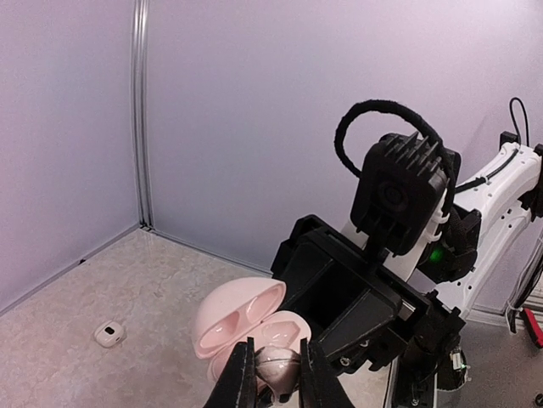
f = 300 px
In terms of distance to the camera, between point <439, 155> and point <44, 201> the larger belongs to point <44, 201>.
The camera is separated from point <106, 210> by seventy-two centimetres.
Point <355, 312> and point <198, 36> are sixty-eight centimetres apart.
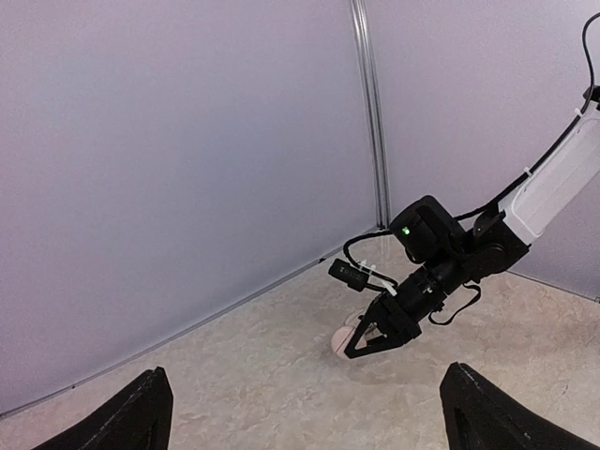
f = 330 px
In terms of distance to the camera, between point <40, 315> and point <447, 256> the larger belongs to point <40, 315>.
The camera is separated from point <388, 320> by forty centimetres.
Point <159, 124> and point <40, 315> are forty-three centimetres apart.
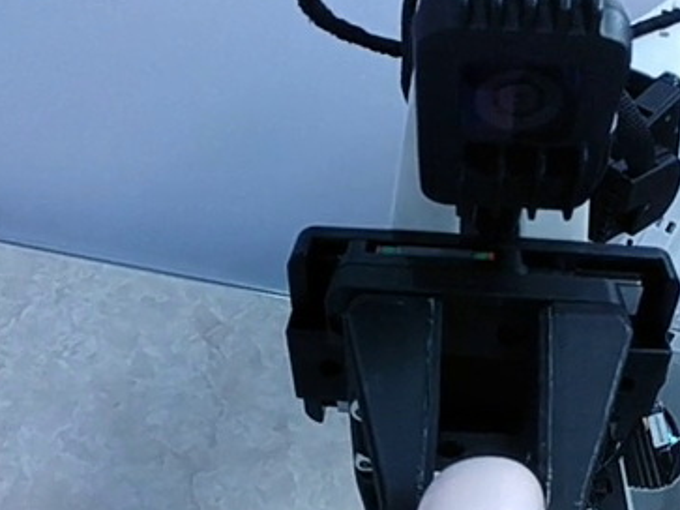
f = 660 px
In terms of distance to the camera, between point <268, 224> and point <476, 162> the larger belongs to point <268, 224>.
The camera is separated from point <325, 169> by sixty-eight centimetres.
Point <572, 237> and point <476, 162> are six centimetres apart.
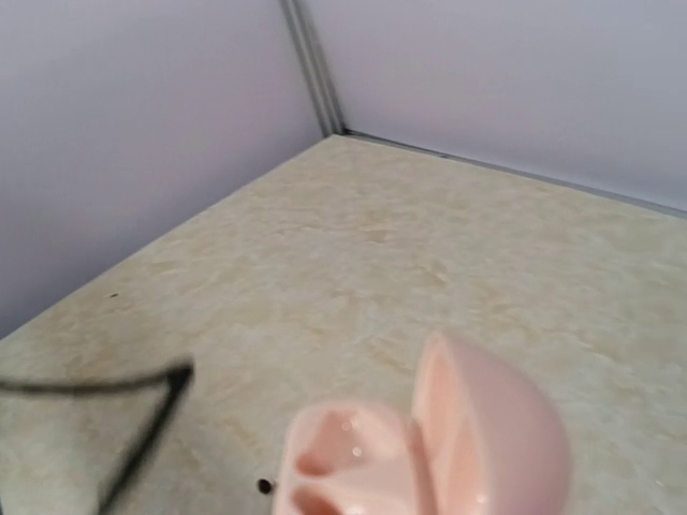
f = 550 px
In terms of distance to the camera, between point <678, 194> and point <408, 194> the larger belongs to point <408, 194>.
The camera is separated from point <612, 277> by forty-nine centimetres.
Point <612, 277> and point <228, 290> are forty-three centimetres apart.
